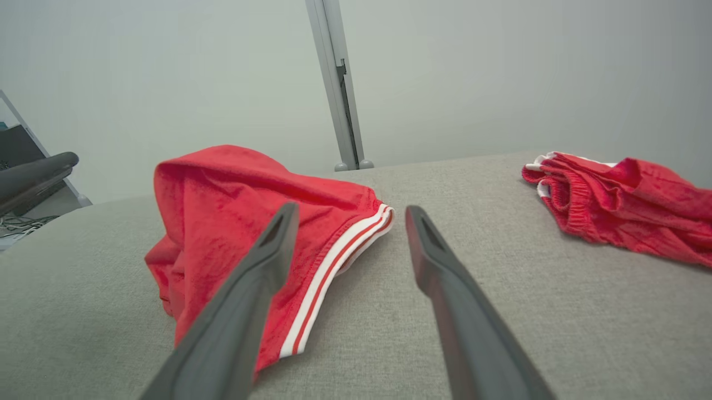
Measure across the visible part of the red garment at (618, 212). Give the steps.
Real size ≈ 7.6 cm
Opposite edges: (611, 244), (630, 158)
Size in pixels = sqrt((630 - 611)^2 + (244 - 158)^2) = 88 px
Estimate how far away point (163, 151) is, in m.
0.79
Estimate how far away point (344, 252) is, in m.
0.21
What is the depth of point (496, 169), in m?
0.37
